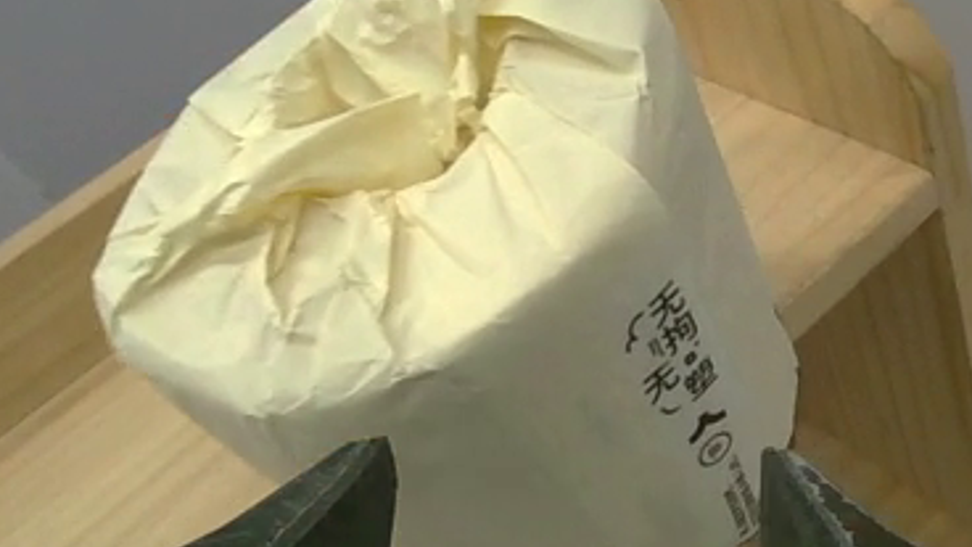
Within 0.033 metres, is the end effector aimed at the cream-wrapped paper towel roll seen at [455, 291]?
yep

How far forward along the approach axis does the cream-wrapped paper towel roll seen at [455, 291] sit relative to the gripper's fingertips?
2.2 centimetres

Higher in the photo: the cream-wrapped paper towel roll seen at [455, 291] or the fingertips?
the cream-wrapped paper towel roll seen at [455, 291]

